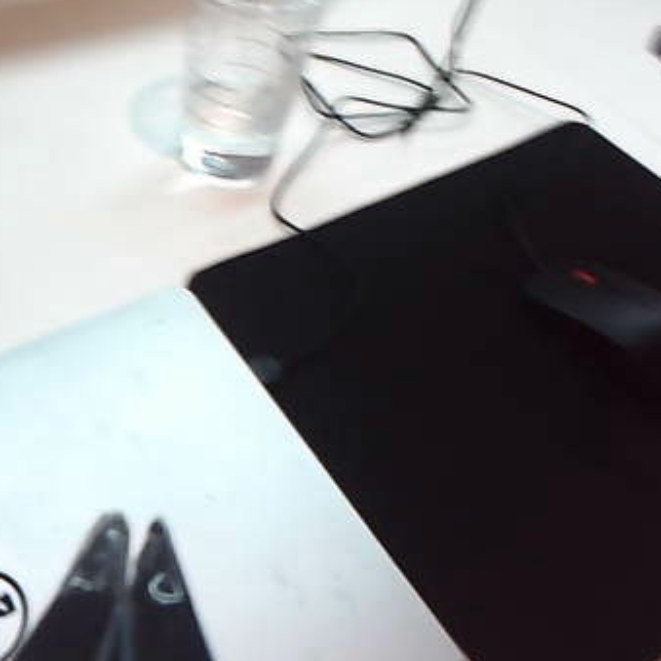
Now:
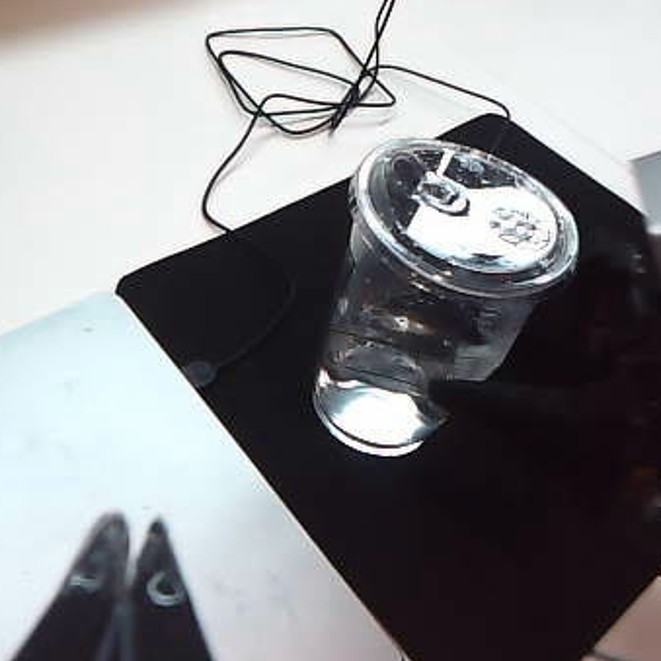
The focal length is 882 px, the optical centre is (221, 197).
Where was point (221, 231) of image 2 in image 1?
[293, 231]
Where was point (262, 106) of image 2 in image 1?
[335, 108]
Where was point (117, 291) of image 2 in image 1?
[188, 286]
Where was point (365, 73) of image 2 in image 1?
[441, 77]
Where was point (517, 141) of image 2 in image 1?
[597, 148]
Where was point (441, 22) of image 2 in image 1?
[521, 28]
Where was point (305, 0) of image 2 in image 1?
[381, 5]
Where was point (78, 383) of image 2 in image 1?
[147, 373]
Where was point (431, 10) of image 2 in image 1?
[511, 16]
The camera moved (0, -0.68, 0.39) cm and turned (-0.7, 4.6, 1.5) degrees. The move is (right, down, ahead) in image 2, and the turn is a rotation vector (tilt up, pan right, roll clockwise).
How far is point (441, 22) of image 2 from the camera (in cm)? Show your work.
Match in image 1: (521, 28)
Lens distortion: small
Corrected for the turn = (521, 28) rotated by (0.7, -4.6, -1.5) degrees = (440, 14)
Shift in y = 14 - 22 = -8 px, too small to triangulate
Depth by eye ≈ 79.3 cm
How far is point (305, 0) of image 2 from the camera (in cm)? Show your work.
Match in image 1: (381, 5)
Lens distortion: small
Corrected for the turn = (381, 5) rotated by (0.7, -4.6, -1.5) degrees = (304, -7)
Shift in y = -7 - 0 = -7 px, too small to triangulate
Depth by eye ≈ 78.5 cm
